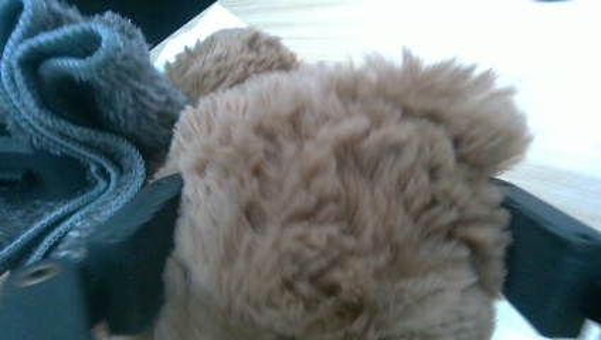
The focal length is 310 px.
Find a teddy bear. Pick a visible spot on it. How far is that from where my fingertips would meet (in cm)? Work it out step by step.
Where the fingertips would meet: pixel (324, 187), depth: about 11.2 cm
Teddy bear: pixel (333, 197), depth: about 7.5 cm
Ahead = object depth - fingertip depth = 7.5 - 11.2 = -3.7 cm
Right of the fingertips: about -0.1 cm
Down from the fingertips: about 0.0 cm
Total distance = sqrt(ahead^2 + right^2 + down^2) = sqrt((-3.7)^2 + (-0.1)^2 + 0.0^2) = 3.7 cm
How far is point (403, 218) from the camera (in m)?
0.075
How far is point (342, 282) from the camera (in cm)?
7.2
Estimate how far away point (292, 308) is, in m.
0.071
